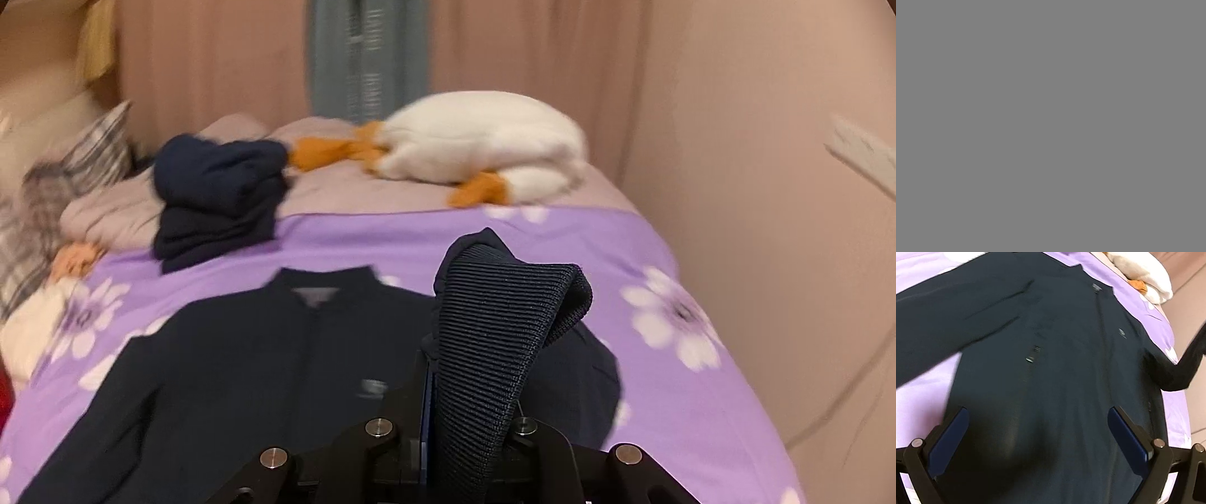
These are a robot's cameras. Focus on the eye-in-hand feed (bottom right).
Input: What is the direct line distance between the surface at [1008, 298] and the surface at [1068, 487] in cm? No need to be exact. Digits only.
Output: 29
Input: How far do you reckon the surface at [927, 346] is from the surface at [1034, 397] in cm? No need to be exact. Digits only.
Output: 15
Input: Please report the distance between the lens and the surface at [1157, 303]. (in cm) No need to be exact. Digits only.
Output: 75
Input: Which is closer: the surface at [1068, 487], the surface at [1008, 298]?
Output: surface at [1068, 487]
Input: Distance of the surface at [1069, 421] from the lens in cm? No need to be exact. Digits only.
Output: 22
